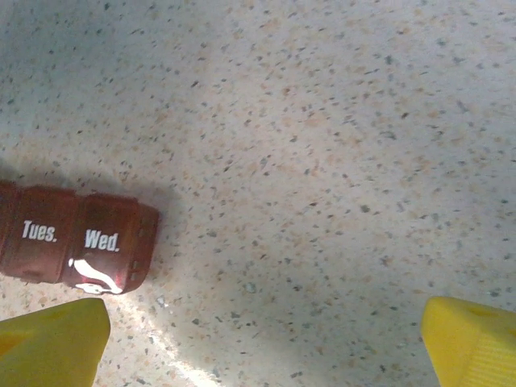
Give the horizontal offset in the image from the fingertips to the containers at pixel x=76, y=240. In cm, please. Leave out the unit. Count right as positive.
-7.7
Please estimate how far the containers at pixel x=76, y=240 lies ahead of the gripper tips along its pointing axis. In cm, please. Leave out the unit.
4.0
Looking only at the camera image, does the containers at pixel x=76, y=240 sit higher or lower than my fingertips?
higher
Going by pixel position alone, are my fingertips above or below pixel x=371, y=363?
above
